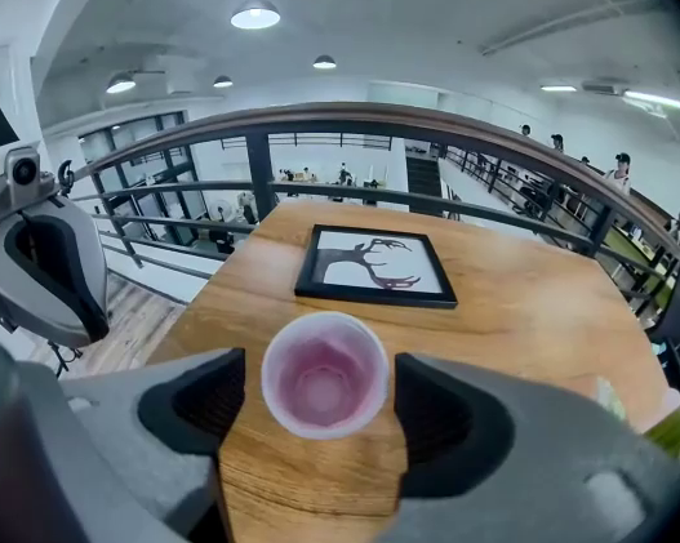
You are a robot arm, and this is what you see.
sensor-to-surface at (472, 105) distance	3.55 m
the surface at (425, 97) distance to camera	3.68 m
the surface at (338, 239) distance from lens	0.32 m
how much farther the surface at (156, 178) is than the surface at (185, 350)	3.26 m
distance from camera to the surface at (258, 401)	0.15 m
estimated depth of the surface at (225, 97)	3.73 m
